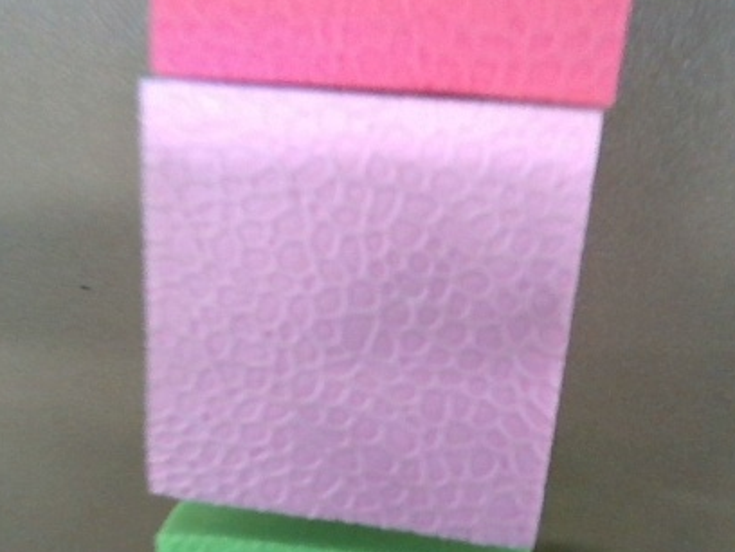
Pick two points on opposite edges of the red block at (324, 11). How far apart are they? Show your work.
Physical size ≈ 6.2 cm
Edge pixels: (152, 11), (629, 11)
Size in pixels = 629 - 152 = 477 px
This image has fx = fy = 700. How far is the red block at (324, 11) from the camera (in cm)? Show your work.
Depth = focal length × physical size / size in pixels = 700 × 6.2 / 477 = 9.1 cm
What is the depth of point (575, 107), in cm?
9.0
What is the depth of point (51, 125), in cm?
16.2
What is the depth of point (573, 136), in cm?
8.9
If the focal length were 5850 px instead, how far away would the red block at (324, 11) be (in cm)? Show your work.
Depth = focal length × physical size / size in pixels = 5850 × 6.2 / 477 = 76.0 cm
